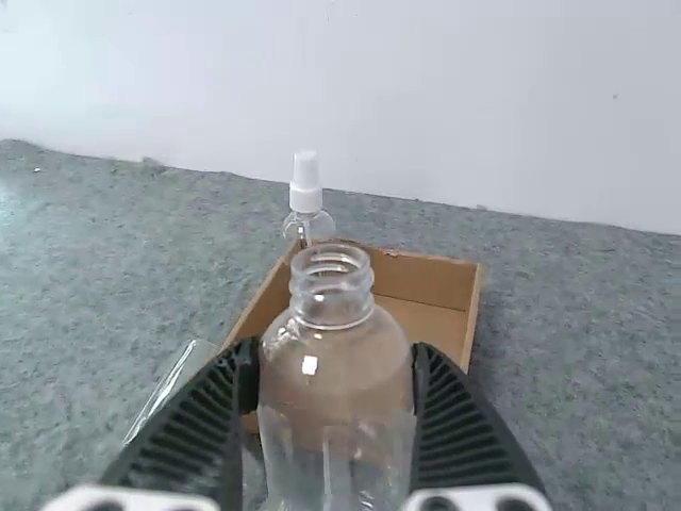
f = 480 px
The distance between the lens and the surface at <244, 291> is 44.4 cm.
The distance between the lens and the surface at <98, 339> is 40.5 cm.
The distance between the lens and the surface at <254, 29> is 49.3 cm.
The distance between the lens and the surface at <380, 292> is 42.9 cm.
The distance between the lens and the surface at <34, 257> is 49.8 cm.
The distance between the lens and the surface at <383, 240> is 50.2 cm.
